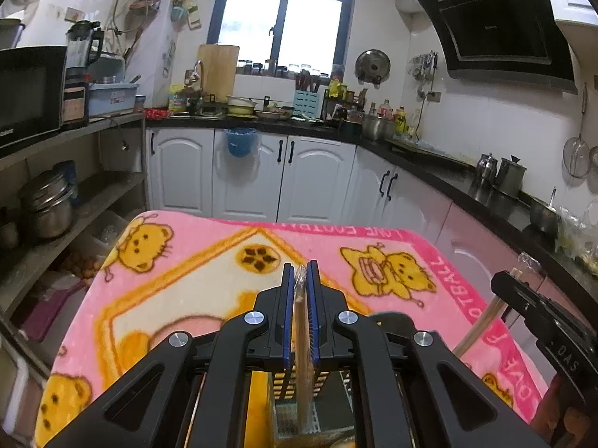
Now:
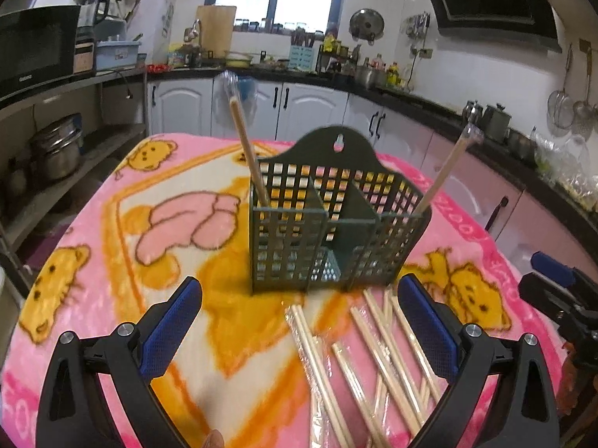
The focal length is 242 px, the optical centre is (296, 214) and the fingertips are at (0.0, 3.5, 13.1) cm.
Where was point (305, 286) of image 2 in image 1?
[325, 444]
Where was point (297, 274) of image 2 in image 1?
[318, 437]
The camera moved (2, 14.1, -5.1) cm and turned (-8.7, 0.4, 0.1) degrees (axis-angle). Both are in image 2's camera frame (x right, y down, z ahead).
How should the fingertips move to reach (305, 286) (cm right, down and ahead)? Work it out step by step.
Same point in image 1: (325, 444)
Lens distortion: too large to triangulate
Estimated depth ~ 25.2 cm
Right of the camera ~ 1.0 cm
Down from the camera ~ 7.7 cm
From the fingertips = (right, down, depth) - fingertips = (1.0, 7.7, 25.2) - (0.0, 3.5, 13.1) = (1.0, 4.2, 12.1) cm
Would the fingertips close on that exact spot? no
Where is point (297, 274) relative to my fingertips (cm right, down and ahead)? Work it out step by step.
Same point in image 1: (318, 437)
Lens distortion: too large to triangulate
Estimated depth ~ 24.1 cm
Right of the camera = (x - centre x) * depth / focal length = (297 - 296) * 24.1 / 242 = 0.1 cm
Down from the camera = (y - centre y) * depth / focal length = (274 - 214) * 24.1 / 242 = 6.0 cm
From the fingertips = (right, down, depth) - fingertips = (0.1, 6.0, 24.1) - (0.0, 3.5, 13.1) = (0.1, 2.5, 11.0) cm
Would the fingertips close on that exact spot? no
